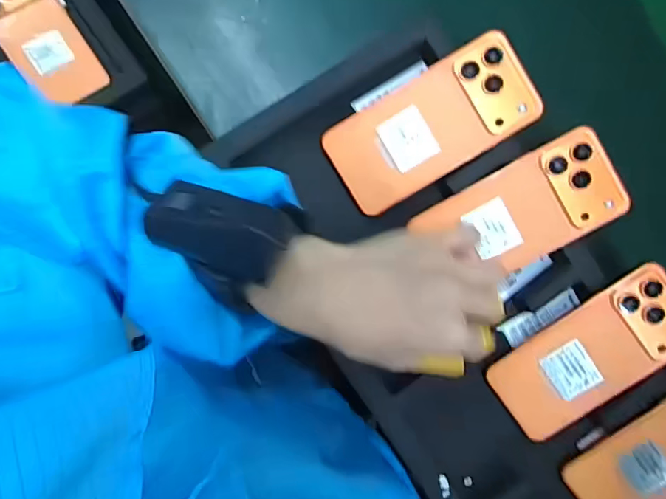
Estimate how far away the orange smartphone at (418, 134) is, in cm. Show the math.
Opposite edges: (342, 181), (524, 68)
Real size across the view ≈ 16.8 cm
Apparent size = √((524 − 342)² + (181 − 68)²) = 214 px
Focal length ≈ 460 px
Distance from the camera = focal length × real size ÷ apparent size = 460 × 16.8 ÷ 214 = 36.1 cm
